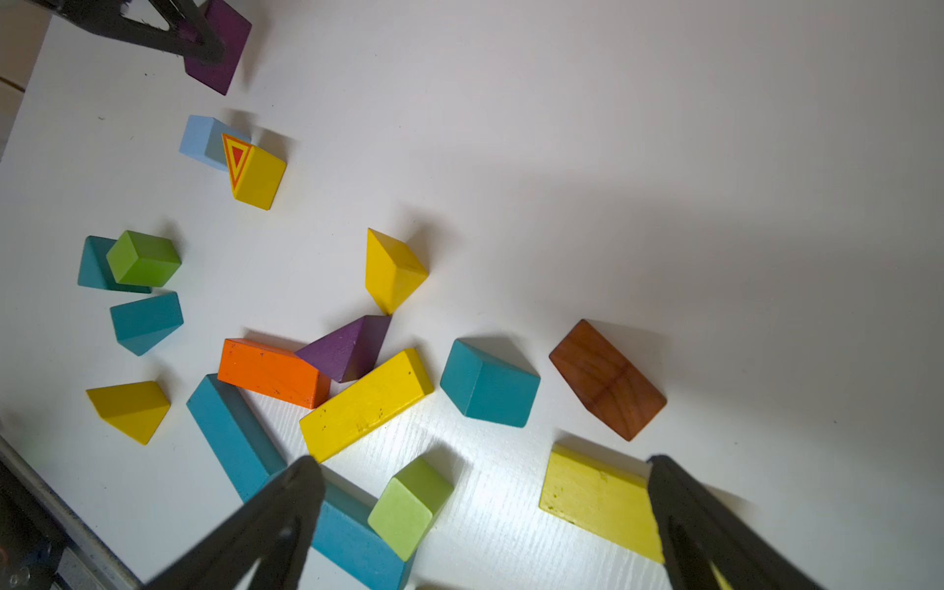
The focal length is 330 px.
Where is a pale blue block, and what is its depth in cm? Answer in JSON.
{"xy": [201, 144], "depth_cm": 25.5}
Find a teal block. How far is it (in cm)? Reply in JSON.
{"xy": [486, 386], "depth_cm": 17.7}
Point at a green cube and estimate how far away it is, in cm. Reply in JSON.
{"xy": [142, 256], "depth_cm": 26.0}
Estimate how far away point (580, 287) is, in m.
0.194
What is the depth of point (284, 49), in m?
0.280
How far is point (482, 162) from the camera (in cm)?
21.9
